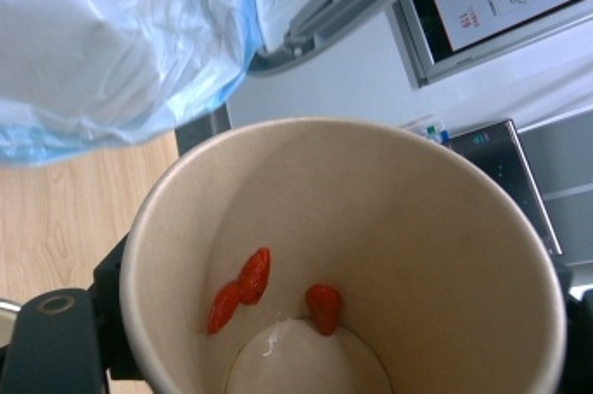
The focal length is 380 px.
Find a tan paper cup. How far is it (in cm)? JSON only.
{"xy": [348, 270], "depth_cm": 12.5}
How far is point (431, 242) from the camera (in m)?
0.093
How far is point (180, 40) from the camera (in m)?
0.165
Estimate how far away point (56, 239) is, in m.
0.347
